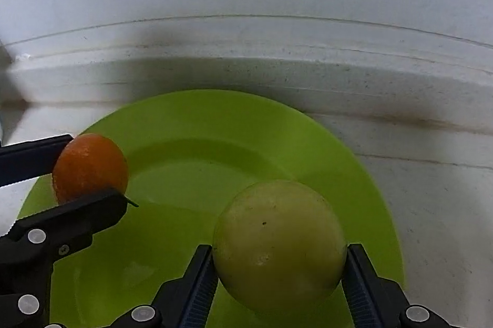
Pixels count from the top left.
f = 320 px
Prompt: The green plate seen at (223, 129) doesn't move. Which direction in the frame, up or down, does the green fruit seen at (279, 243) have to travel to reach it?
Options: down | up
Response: up

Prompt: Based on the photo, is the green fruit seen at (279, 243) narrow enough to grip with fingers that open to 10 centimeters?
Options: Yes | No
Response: Yes

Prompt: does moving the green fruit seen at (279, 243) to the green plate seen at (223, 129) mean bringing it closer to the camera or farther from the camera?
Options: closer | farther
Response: farther

